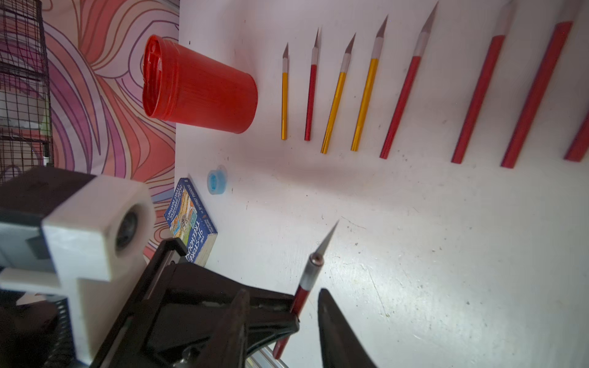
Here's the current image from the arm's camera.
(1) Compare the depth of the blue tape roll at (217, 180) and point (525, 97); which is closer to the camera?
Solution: point (525, 97)
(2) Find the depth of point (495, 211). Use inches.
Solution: 6.7 in
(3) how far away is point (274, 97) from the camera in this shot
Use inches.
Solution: 13.4 in
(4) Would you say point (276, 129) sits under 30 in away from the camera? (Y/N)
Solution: Y
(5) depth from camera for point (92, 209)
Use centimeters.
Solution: 7.9 cm
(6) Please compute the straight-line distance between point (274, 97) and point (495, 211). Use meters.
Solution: 0.299 m
